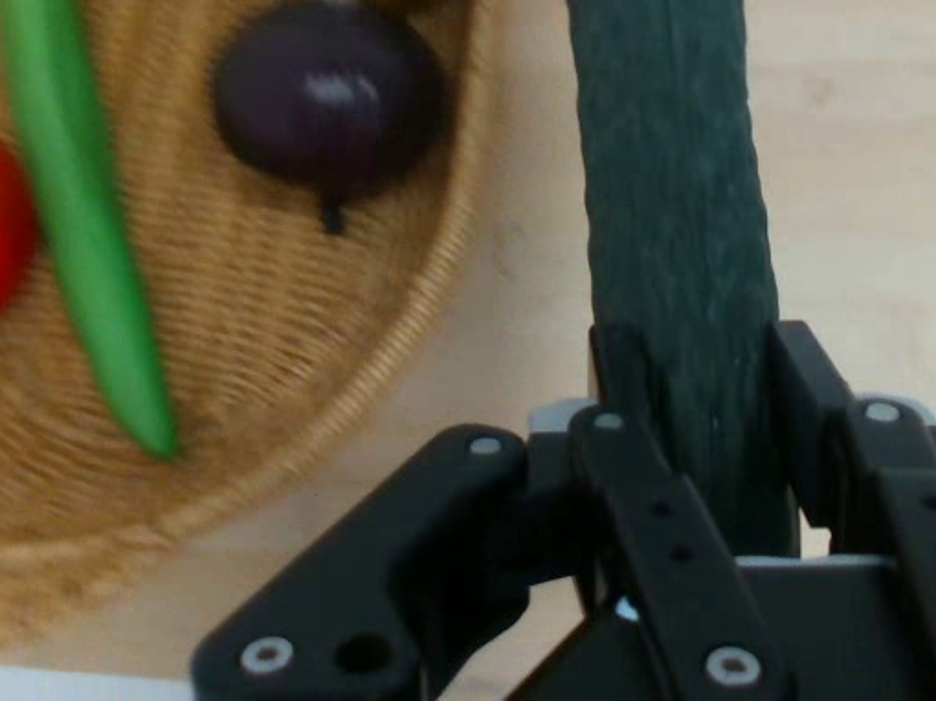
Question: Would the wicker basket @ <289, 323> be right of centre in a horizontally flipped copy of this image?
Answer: yes

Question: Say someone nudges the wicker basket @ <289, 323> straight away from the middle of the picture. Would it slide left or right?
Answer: left

